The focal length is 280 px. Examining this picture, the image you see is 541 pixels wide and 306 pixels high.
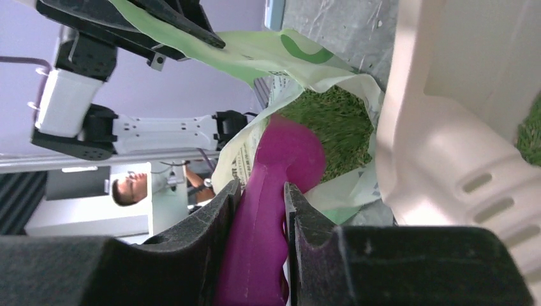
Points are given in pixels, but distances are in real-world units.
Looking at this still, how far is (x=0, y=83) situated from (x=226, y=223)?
3.078 ft

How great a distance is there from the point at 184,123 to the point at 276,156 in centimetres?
45.3

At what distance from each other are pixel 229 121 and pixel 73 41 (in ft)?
1.072

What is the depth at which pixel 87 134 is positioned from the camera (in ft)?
1.616

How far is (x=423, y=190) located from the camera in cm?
13.6

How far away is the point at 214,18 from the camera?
73.9 cm

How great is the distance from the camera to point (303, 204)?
105 millimetres

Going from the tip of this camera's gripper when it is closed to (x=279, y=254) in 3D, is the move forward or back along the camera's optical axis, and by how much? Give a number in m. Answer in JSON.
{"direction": "back", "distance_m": 0.055}

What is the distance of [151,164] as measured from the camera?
112.4 cm

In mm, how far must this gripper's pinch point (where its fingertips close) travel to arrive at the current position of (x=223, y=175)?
34

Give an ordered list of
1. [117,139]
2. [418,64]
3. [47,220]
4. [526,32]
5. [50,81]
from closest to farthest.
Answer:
[418,64] < [526,32] < [50,81] < [117,139] < [47,220]

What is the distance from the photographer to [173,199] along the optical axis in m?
1.169

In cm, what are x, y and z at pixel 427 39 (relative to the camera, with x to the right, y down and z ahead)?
(6.1, -4.5, 11.1)

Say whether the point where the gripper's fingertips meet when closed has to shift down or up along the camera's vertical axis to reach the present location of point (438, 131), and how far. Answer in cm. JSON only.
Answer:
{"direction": "up", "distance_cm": 2.9}

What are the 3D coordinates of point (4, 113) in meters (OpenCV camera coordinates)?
(-0.737, -0.105, 0.745)

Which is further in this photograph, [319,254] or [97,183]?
[97,183]

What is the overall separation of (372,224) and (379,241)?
32.4cm

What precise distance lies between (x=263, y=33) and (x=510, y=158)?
8.67 inches

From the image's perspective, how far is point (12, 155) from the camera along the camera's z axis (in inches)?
32.21

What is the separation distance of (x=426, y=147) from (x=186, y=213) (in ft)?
3.951

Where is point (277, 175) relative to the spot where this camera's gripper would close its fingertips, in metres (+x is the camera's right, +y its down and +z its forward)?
(0.007, -0.006, -0.007)

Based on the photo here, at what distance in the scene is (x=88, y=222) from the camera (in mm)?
3089

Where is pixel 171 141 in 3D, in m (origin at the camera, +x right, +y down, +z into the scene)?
(-0.209, -0.021, 0.558)

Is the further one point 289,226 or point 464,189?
point 464,189

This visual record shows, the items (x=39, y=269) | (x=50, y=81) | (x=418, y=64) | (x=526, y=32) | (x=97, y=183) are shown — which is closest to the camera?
(x=39, y=269)

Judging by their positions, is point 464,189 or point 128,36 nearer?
point 464,189

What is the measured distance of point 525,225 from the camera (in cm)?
10.1
